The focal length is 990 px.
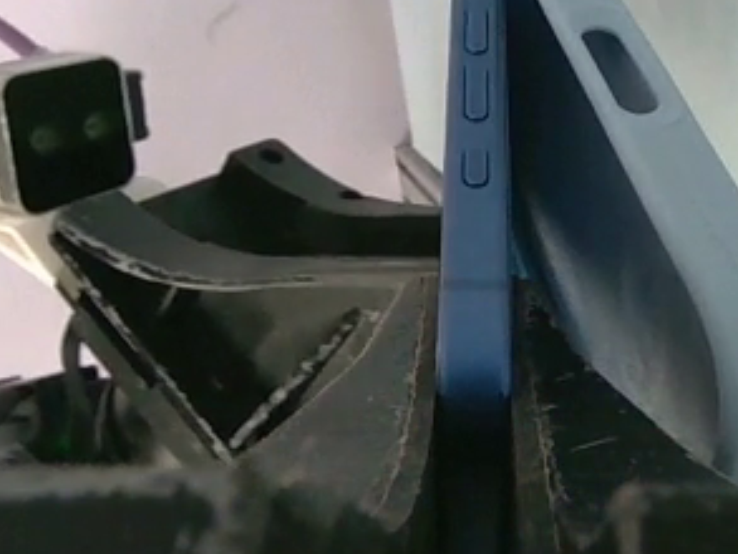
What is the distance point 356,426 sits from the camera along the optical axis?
91 mm

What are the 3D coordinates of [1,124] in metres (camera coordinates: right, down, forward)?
(-0.102, -0.043, 0.284)

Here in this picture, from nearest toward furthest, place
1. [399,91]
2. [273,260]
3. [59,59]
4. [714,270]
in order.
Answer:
[714,270] → [273,260] → [59,59] → [399,91]

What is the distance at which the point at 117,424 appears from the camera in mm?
331

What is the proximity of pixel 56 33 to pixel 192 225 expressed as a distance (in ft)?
1.550

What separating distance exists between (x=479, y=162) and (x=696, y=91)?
16.5 cm

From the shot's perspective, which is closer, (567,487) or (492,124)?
(567,487)

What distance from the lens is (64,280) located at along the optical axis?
10.91 inches

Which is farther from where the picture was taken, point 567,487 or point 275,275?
point 275,275

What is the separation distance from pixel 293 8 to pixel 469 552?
65.7 centimetres

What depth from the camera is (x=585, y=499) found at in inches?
2.80

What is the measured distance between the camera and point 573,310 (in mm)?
164

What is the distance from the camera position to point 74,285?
0.273 m

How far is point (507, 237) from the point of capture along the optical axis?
4.55 inches

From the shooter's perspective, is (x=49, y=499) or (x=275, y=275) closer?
(x=49, y=499)

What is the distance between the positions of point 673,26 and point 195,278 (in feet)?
0.484

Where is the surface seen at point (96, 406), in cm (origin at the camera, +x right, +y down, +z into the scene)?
(-9.4, 4.4, 36.1)

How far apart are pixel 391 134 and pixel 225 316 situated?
53.8 cm

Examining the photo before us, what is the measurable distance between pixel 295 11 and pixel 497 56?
2.033 feet

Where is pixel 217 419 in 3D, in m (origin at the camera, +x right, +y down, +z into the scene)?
(-0.036, 0.034, 0.250)

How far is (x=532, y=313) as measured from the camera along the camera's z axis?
4.95 inches

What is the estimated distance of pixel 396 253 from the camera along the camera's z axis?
28.1cm

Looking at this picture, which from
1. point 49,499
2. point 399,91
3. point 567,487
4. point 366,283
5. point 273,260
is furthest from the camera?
point 399,91
